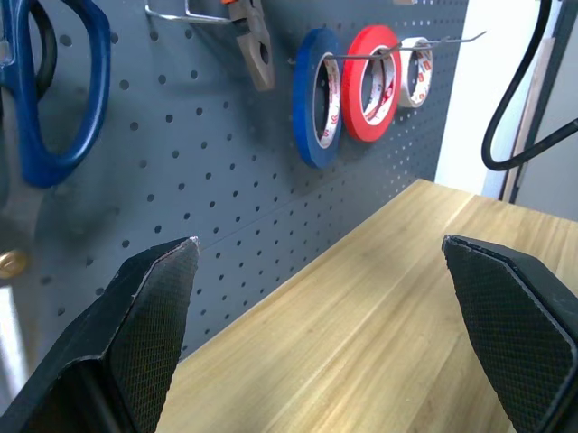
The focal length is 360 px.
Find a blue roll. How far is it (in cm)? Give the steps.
Position in the image: (318, 151)
Edge pixels: (316, 167), (317, 29)
Apparent size = sqrt((317 - 316)^2 + (167 - 29)^2) = 138 px
True size: about 11.7 cm
Distance from the camera = focal length * true size / apparent size = 360 * 11.7 / 138 = 30.5 cm
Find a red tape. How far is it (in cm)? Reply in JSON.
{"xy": [366, 126], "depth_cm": 40.2}
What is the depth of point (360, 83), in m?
0.359
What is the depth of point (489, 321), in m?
0.080
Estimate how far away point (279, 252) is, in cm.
37.7
